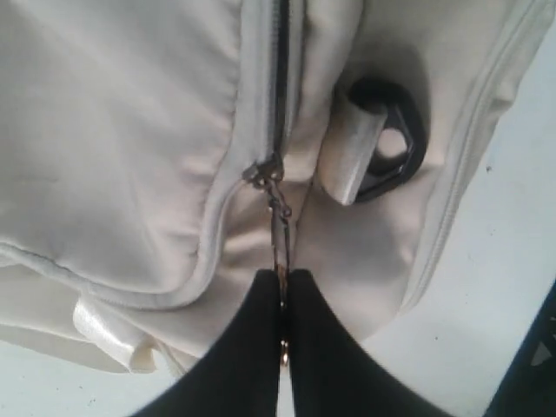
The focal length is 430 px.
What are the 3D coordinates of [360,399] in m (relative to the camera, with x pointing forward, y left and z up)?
(0.062, -0.012, -0.030)

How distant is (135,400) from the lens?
13.96 inches

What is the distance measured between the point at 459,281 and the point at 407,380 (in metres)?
0.090

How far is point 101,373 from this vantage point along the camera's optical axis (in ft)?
1.146

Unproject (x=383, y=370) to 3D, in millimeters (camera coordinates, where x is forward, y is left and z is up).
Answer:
(71, -18, -30)

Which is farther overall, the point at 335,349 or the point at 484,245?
the point at 484,245

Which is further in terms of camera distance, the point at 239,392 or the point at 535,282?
the point at 535,282

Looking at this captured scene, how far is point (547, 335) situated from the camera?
0.311m

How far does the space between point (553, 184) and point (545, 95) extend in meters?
0.060

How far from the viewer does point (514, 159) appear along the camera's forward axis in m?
0.288

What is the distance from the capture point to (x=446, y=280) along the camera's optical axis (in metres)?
0.312

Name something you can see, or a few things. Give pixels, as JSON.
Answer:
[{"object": "slider", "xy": [261, 172]}, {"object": "black D-ring", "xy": [395, 148]}]

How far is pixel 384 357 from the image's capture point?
0.330 meters

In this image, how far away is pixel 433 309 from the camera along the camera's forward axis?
1.044 feet

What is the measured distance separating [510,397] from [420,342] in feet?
0.263

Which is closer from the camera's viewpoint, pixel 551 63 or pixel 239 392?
pixel 239 392

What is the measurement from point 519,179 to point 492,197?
21 mm

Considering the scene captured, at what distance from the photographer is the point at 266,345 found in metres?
0.082
